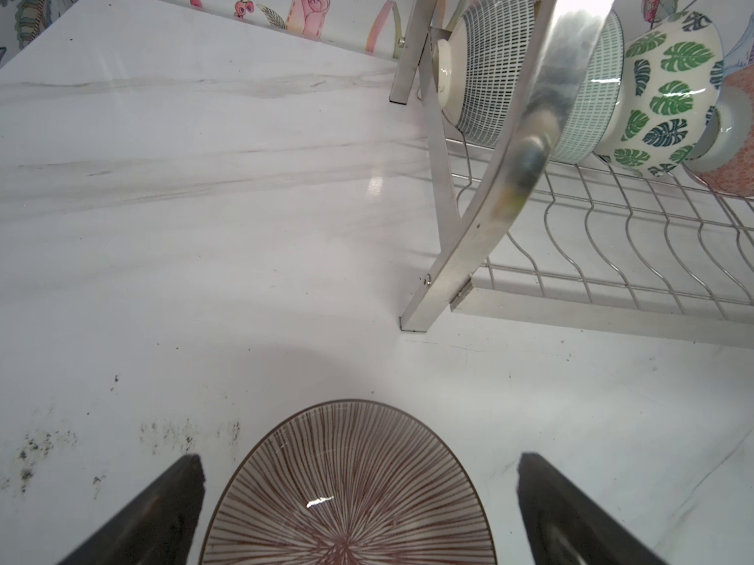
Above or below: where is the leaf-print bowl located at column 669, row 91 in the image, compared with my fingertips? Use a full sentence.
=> The leaf-print bowl located at column 669, row 91 appears above the fingertips in the image.
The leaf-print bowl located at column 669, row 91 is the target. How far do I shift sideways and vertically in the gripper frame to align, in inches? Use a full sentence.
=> To center the leaf-print bowl located at column 669, row 91 on the tool axis, the gripper moves 9.5 inches to the right and 3.9 inches up.
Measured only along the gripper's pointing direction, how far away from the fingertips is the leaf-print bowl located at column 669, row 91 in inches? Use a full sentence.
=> The forward distance from the fingertips along the gripper's pointing direction to the leaf-print bowl located at column 669, row 91 is 9.0 inches.
